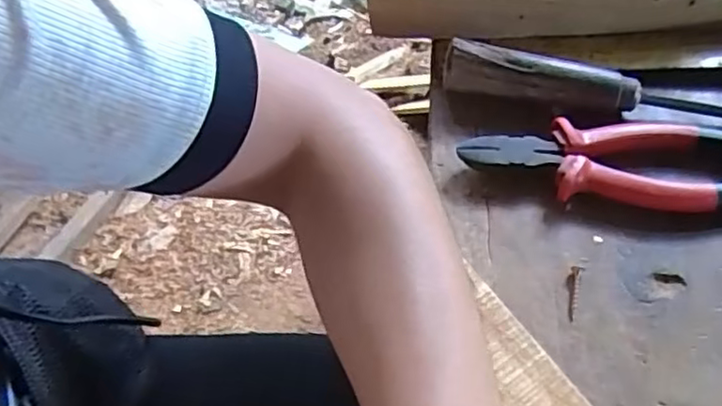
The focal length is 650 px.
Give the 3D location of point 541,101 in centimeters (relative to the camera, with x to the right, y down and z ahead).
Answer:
(11.6, -6.5, 40.8)

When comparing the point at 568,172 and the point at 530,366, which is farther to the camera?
the point at 568,172

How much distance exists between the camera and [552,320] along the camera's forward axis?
33.6 centimetres

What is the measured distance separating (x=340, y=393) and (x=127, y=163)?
1.096 feet

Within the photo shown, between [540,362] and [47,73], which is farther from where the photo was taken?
[540,362]

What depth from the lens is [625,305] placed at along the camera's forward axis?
33.7 centimetres

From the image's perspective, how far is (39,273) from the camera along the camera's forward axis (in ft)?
1.691

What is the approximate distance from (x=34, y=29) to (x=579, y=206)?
10.79 inches

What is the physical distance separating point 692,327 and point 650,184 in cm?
8.5

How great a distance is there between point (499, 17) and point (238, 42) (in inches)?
8.24

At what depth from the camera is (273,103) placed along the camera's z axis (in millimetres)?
310

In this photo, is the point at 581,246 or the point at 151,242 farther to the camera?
the point at 151,242

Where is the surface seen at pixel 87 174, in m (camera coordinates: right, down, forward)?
(-0.107, -0.011, 0.284)

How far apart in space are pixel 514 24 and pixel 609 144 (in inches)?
4.68

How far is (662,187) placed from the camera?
0.360m

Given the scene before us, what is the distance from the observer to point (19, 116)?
25.3 cm

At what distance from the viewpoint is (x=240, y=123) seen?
12.13 inches

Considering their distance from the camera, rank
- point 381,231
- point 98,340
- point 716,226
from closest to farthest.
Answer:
point 381,231 → point 716,226 → point 98,340

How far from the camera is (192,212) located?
1.355 meters

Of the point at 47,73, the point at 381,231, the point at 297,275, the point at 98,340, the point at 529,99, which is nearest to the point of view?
the point at 47,73

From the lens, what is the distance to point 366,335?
273mm

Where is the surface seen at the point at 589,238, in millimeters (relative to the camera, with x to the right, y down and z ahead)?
(131, 20, 360)

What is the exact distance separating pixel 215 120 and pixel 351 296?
0.099 meters
